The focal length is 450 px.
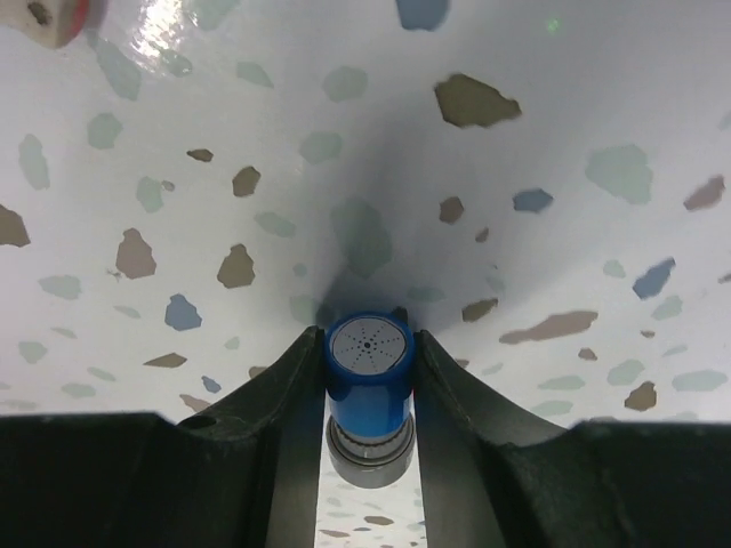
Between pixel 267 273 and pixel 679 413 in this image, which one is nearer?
pixel 267 273

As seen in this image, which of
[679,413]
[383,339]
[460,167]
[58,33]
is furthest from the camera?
[679,413]

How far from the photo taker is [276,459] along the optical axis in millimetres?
74

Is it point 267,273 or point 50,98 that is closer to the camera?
point 50,98

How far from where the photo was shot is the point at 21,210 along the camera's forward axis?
12.5 cm

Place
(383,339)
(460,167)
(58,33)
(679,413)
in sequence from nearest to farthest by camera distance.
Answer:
(58,33), (460,167), (383,339), (679,413)

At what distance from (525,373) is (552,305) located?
37 mm

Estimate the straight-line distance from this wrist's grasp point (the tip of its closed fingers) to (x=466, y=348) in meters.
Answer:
0.035

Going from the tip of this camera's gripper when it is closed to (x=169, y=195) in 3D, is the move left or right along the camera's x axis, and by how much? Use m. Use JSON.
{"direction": "left", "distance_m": 0.053}

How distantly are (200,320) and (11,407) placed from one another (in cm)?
12.4

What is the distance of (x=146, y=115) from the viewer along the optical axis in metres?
0.104

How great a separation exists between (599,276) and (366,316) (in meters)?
0.070

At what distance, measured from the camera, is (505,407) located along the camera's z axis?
0.081 m

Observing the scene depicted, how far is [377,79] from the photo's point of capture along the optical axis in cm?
9.6

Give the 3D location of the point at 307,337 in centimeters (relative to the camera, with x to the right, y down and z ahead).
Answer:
(-1.9, 1.6, 12.9)

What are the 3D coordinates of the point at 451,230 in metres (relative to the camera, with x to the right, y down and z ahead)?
(0.021, -0.014, 0.123)

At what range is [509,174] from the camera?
0.110 metres

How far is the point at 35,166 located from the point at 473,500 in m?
0.129

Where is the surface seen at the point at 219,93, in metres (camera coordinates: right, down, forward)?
(-0.035, -0.042, 0.100)

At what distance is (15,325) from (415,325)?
14.4 centimetres

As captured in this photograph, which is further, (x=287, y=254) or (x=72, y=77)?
(x=287, y=254)

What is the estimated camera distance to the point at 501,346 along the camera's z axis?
0.156 metres

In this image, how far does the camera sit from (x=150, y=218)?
0.125m

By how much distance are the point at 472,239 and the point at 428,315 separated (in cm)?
3.3

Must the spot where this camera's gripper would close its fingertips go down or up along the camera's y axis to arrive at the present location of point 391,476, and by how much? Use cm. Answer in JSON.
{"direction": "down", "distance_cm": 5.0}

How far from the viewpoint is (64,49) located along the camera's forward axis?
0.095m

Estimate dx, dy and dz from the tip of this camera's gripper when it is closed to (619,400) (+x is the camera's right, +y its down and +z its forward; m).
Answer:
(0.097, 0.029, 0.025)
